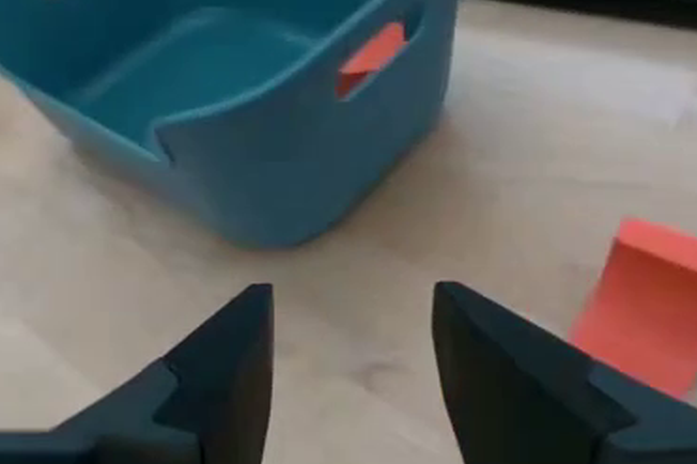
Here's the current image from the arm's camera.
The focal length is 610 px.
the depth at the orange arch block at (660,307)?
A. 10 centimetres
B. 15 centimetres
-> B
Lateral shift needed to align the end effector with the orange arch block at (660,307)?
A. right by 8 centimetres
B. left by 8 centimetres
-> A
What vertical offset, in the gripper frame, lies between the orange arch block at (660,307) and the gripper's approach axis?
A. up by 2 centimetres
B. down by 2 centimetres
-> B
